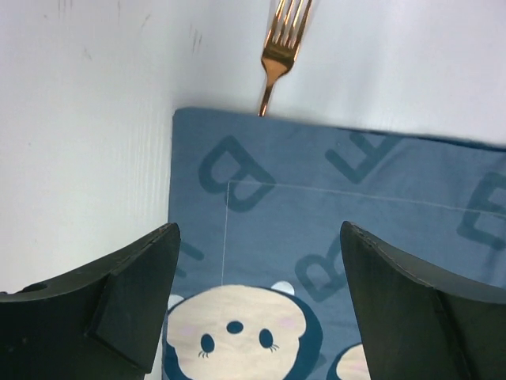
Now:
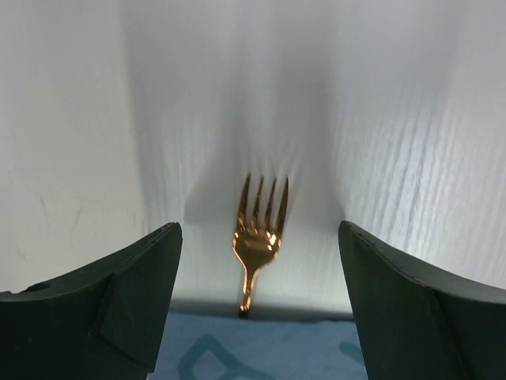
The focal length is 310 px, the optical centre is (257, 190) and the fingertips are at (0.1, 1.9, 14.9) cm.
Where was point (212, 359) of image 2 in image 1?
[229, 158]
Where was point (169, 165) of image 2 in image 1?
out of view
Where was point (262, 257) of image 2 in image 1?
[280, 70]
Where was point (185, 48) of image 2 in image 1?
out of view
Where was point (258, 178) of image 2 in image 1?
[289, 1]
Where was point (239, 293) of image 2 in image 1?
[259, 101]
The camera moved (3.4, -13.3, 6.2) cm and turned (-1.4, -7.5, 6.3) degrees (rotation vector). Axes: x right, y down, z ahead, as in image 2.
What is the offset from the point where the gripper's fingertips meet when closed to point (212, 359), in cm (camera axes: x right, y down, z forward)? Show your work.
Match in image 1: (229, 158)
Lens distortion: small
Corrected for the turn = (229, 158) rotated by (1.4, 7.5, -6.3) degrees = (266, 152)
Disparity in y = 152 − 359 = -207 px
Pixels from centre = 152 − 190 = -38 px
Depth = (focal length × move down − pixels from centre × move ahead) / disparity = (310 × (-13.3) − (-38) × 6.2) / (-207) = (-4123 − (-235.6)) / (-207) = -3887.4 / (-207) = 18.8 cm
Right of the camera = (x − centre x) × depth / focal length = (212 − 257) × 18.8 / 310 = -2.7 cm
Down from the camera = (y − centre y) × depth / focal length = (359 − 190) × 18.8 / 310 = 10.2 cm
From the fingertips = (right, down, depth) − fingertips = (-2.7, 10.2, 18.8) − (0.1, 1.9, 14.9) = (-2.8, 8.3, 3.9) cm
If I closed now, would that point be between the fingertips? no
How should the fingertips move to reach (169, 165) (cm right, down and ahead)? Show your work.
Match in image 1: out of view, so can't triangulate
Depth by eye ≈ 14.9 cm
Right of the camera = (x − centre x) × depth / focal length = (169 − 257) × 14.9 / 310 = -4.2 cm
Down from the camera = (y − centre y) × depth / focal length = (165 − 190) × 14.9 / 310 = -1.2 cm
From the fingertips = (right, down, depth) − fingertips = (-4.2, -1.2, 14.9) − (0.1, 1.9, 14.9) = (-4.3, -3.1, 0.0) cm
If I closed now, would that point be between the fingertips? no
